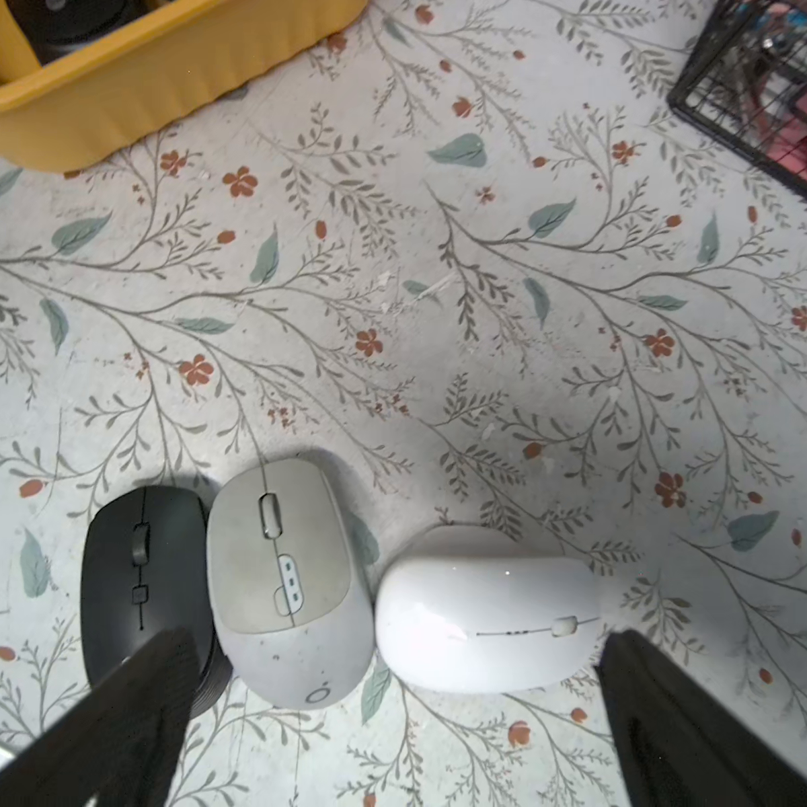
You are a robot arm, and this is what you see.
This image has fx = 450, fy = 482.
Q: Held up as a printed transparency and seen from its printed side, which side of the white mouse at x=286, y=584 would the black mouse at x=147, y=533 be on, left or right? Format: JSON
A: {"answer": "left"}
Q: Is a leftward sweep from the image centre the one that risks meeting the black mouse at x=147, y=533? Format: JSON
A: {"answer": "yes"}
